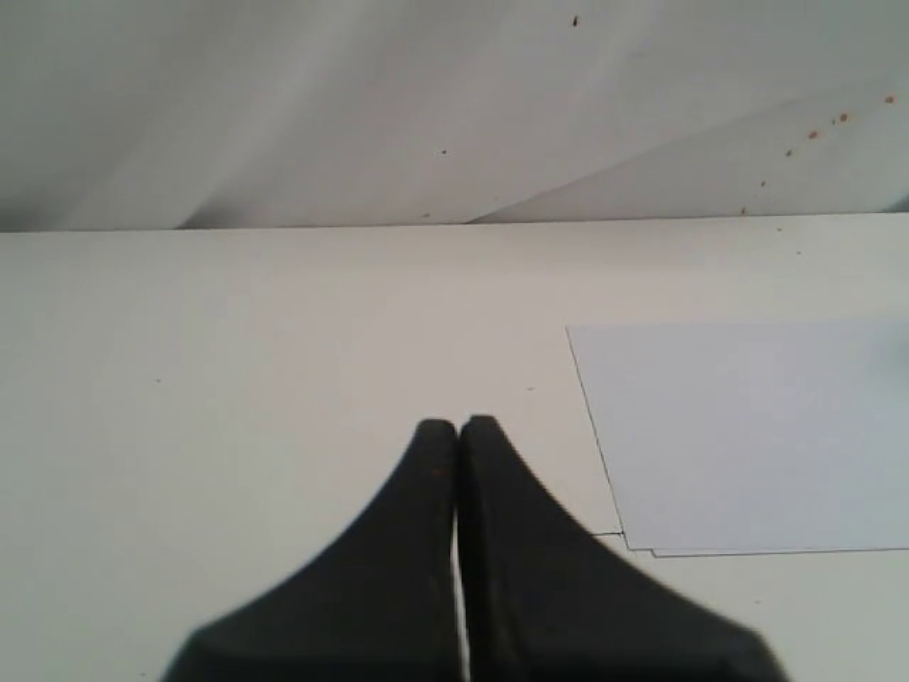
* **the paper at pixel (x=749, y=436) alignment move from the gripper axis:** Right by 17.9 cm, down by 15.1 cm.
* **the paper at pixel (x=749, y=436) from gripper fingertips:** 35.9 cm.
